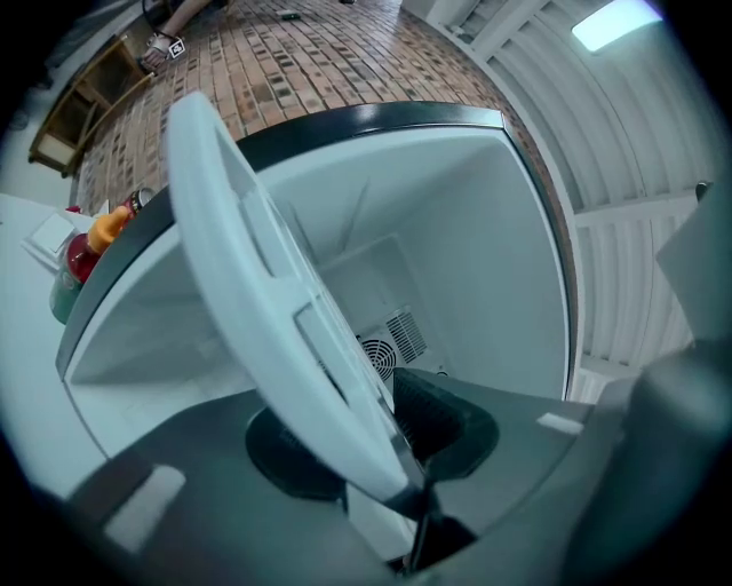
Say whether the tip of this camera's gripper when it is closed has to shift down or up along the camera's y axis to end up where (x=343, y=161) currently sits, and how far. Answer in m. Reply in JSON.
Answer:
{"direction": "up", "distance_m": 0.106}

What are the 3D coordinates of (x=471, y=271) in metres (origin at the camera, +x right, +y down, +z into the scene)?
(0.116, -0.019, 0.175)

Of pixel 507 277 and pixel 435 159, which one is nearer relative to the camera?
pixel 435 159

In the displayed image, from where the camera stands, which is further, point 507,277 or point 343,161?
point 507,277

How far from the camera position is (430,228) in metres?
0.20

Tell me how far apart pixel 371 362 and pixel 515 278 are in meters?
0.23

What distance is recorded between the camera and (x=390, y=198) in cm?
12.4

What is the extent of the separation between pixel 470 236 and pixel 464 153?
3.26 inches

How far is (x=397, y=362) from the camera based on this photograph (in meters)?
0.28

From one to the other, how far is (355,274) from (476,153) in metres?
0.21

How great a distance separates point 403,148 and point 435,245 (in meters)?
0.16

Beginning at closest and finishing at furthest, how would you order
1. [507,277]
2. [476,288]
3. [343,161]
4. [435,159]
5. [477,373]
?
[343,161] → [435,159] → [507,277] → [476,288] → [477,373]

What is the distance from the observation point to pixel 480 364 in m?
0.23

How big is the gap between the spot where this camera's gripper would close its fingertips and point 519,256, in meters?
0.14

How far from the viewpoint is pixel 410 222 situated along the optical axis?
0.746 feet

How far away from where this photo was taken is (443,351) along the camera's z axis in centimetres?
30.3

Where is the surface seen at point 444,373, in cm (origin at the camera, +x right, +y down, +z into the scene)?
(15.0, 16.7, 30.4)

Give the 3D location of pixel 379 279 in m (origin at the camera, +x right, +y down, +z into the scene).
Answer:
(0.018, -0.015, 0.274)

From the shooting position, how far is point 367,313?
27.1cm

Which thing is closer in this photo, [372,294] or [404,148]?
[404,148]

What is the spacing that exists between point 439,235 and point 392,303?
0.13 metres

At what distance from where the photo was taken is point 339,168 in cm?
6.4

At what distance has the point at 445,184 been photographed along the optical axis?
14.0cm

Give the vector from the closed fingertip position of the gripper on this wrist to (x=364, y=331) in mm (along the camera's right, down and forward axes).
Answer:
(-13, 14, 160)

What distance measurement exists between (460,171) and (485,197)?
0.03 meters

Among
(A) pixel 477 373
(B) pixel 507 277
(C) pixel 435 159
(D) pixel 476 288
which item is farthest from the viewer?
(A) pixel 477 373

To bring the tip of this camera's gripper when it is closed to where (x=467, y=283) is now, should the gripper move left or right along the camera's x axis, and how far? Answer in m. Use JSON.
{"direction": "right", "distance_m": 0.111}
